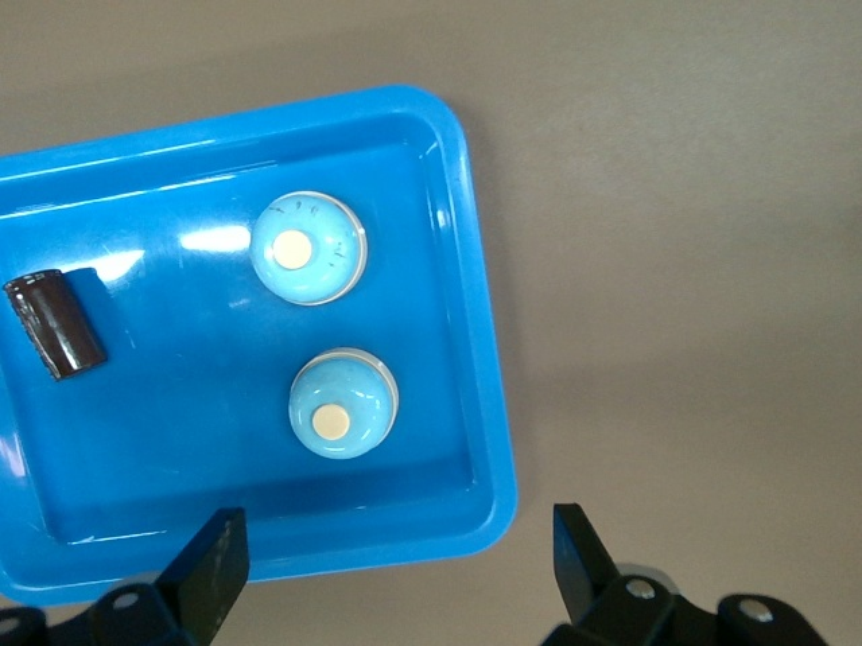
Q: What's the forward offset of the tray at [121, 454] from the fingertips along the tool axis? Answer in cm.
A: 16.6 cm
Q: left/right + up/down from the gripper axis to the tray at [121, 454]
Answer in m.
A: left 0.188 m, down 0.043 m
